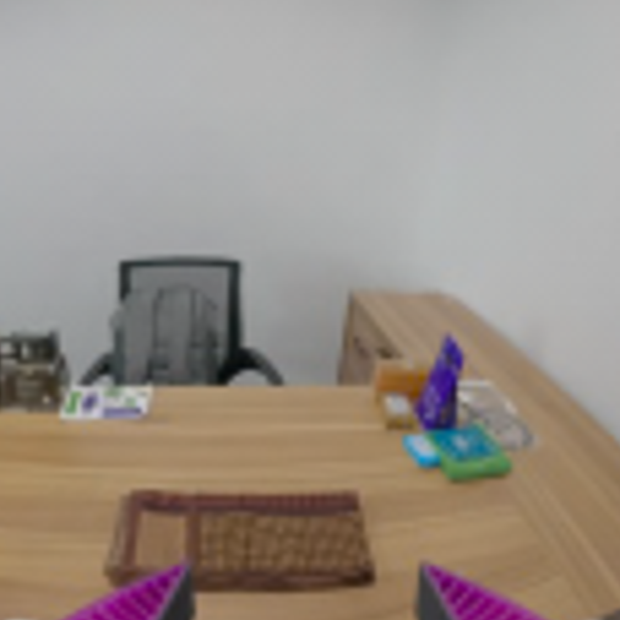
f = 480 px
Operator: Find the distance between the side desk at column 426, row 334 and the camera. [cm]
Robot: about 151.5 centimeters
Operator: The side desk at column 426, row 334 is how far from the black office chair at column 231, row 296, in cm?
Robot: about 65.4 centimeters
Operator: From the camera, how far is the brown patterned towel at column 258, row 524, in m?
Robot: about 0.644 meters
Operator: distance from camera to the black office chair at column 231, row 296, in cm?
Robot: about 157.7 centimeters
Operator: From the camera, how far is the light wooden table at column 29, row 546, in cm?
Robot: about 54.5 centimeters
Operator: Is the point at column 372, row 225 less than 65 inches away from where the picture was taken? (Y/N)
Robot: N
